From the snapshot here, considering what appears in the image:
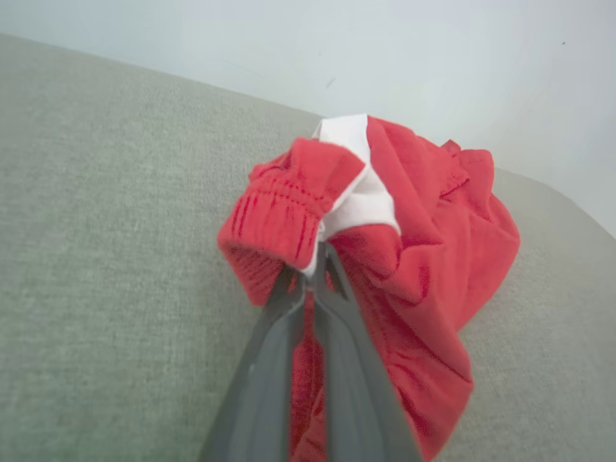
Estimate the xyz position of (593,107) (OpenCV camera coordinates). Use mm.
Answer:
(603, -262, 646)

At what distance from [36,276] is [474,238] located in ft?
0.795

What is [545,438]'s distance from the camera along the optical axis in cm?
15.3

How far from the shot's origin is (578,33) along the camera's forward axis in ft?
1.762

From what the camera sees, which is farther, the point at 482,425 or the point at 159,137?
the point at 159,137

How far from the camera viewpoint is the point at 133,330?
11.5 cm

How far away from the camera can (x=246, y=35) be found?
0.446 meters

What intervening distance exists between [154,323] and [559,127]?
2.798 feet

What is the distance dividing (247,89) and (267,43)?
0.234ft

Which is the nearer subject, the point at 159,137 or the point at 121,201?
the point at 121,201

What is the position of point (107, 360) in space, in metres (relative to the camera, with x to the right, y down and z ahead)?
(-0.071, 0.046, 0.106)

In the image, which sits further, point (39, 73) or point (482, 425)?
point (39, 73)

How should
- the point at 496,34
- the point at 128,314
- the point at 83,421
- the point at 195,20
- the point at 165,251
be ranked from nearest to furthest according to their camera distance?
1. the point at 83,421
2. the point at 128,314
3. the point at 165,251
4. the point at 195,20
5. the point at 496,34

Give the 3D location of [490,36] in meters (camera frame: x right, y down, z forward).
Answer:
(0.300, -0.320, 0.513)

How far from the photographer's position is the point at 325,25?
1.505 ft

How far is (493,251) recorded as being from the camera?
215mm

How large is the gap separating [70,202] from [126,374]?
0.088m

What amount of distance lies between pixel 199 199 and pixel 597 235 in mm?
543

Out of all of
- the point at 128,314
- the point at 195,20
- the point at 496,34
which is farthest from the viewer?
the point at 496,34

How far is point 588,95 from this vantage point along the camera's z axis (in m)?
0.625

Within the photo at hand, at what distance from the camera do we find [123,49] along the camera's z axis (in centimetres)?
42.5

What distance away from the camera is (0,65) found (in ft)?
0.678

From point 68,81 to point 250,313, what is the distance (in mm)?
218
